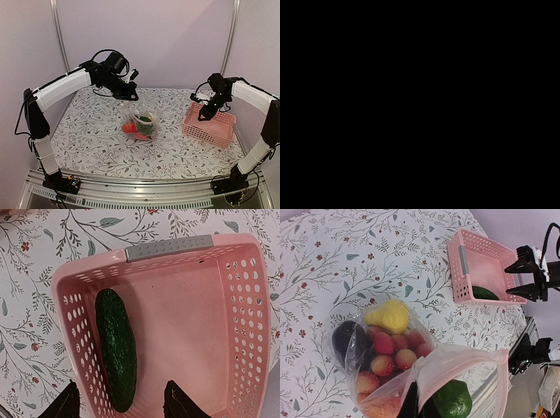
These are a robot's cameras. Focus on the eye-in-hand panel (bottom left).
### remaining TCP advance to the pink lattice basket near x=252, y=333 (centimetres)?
Looks like 6.9 cm.

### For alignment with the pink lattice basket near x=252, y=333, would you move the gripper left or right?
Should be right.

